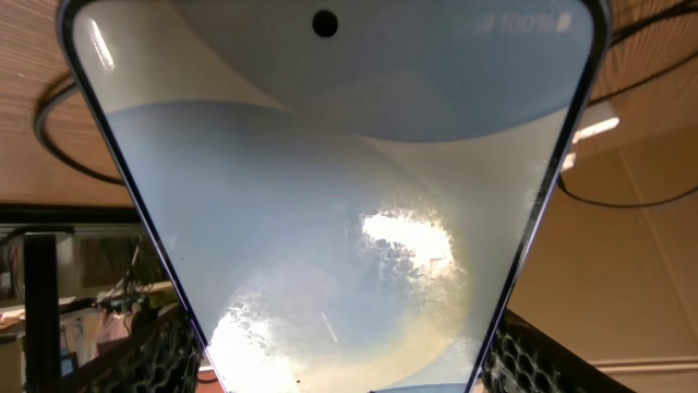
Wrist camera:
Input: Going by depth from the camera, is the surface at (373, 170) the nearer one relative to the surface at (44, 189)? Answer yes or no.
Output: Yes.
Input: For the log: distance between the surface at (373, 170) and the surface at (116, 287)?
Output: Best guess: 1573 millimetres.
Input: Tell me the distance from the viewpoint to the surface at (378, 272).
Output: Roughly 76 millimetres.
Input: How far does the surface at (105, 173) lie from the point of view of this shot?
Output: I'd say 302 millimetres.
Input: Distance of the surface at (551, 273) from camera < 2000 millimetres? Answer yes or no.
Output: Yes.
Input: Does the surface at (119, 151) or the surface at (116, 287) sit farther from the camera?
Output: The farther one is the surface at (116, 287).
Input: What is the Euclidean distance between the surface at (105, 173) and the surface at (119, 151)?
Output: They're about 295 millimetres apart.
